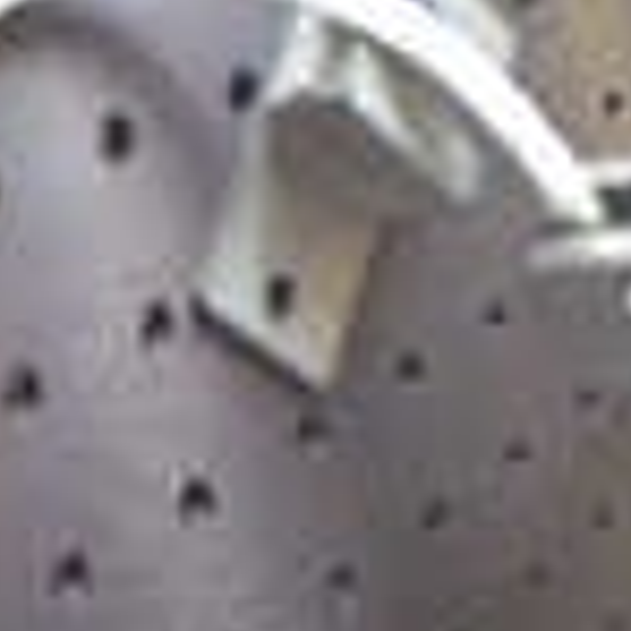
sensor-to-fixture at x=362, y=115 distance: 14 cm
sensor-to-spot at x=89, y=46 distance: 14 cm
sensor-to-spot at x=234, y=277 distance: 16 cm
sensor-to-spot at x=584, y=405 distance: 22 cm
